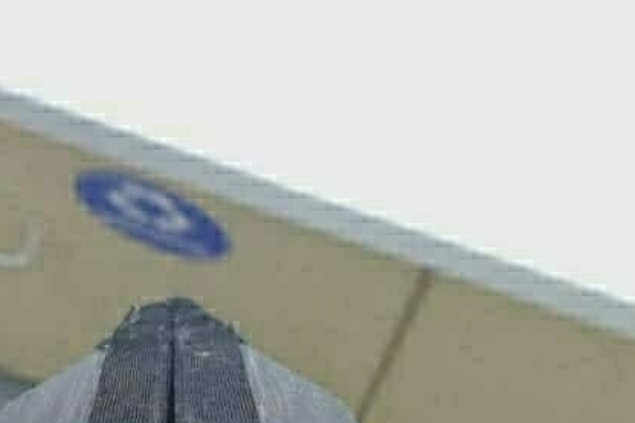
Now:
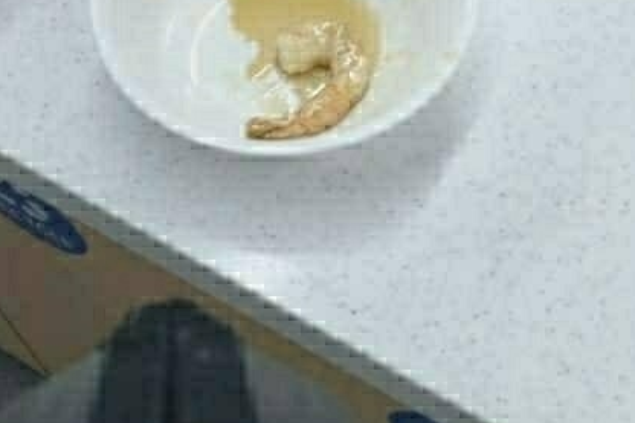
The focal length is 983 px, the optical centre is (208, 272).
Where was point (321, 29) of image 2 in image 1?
out of view
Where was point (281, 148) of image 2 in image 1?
out of view
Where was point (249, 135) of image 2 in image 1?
out of view
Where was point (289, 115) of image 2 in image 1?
out of view
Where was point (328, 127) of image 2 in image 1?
out of view
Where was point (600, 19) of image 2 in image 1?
out of view
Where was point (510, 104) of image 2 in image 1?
out of view
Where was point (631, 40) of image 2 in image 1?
out of view
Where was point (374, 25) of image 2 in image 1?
out of view
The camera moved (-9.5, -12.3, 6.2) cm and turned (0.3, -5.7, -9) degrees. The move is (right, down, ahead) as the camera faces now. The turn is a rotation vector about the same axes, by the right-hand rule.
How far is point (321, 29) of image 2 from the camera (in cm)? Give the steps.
In image 1: out of view, so can't triangulate
Depth by eye ≈ 40.1 cm
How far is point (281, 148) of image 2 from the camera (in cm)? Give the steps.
In image 1: out of view, so can't triangulate
Depth by eye ≈ 35.7 cm
